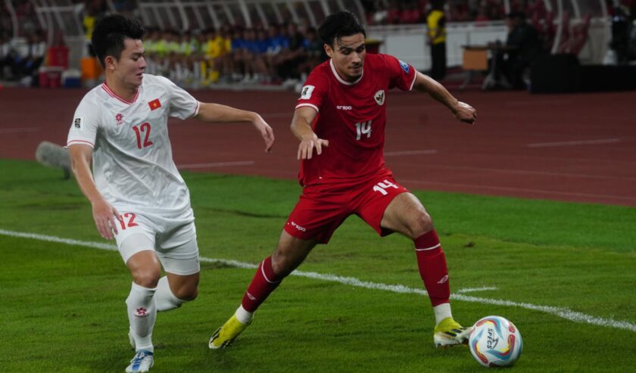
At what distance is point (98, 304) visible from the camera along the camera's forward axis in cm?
822

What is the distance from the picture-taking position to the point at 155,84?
21.8 feet

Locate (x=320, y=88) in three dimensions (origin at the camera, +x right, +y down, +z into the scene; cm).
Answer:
(2, -56, 687)

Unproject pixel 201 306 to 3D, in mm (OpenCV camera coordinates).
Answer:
(-794, 817, 8148)

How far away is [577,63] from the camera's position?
98.8ft

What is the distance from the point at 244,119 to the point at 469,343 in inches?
68.4

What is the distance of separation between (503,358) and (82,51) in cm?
4152

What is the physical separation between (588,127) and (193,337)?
50.3 ft

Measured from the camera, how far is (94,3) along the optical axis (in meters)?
47.6

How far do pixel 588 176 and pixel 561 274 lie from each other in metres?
6.09

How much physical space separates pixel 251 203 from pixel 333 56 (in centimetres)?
670

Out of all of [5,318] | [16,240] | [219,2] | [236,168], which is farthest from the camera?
[219,2]

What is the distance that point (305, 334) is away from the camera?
282 inches

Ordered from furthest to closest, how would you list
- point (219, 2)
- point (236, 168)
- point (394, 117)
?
point (219, 2), point (394, 117), point (236, 168)

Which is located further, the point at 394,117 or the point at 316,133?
the point at 394,117

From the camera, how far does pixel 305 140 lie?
640cm

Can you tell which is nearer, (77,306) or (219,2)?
(77,306)

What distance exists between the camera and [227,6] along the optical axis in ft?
135

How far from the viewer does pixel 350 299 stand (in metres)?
8.23

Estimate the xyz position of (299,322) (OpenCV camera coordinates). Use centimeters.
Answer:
(-12, 86, 748)

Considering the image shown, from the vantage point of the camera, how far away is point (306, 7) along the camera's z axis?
3825 centimetres

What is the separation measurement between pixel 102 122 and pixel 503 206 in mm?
7039

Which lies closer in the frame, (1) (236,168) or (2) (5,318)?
(2) (5,318)
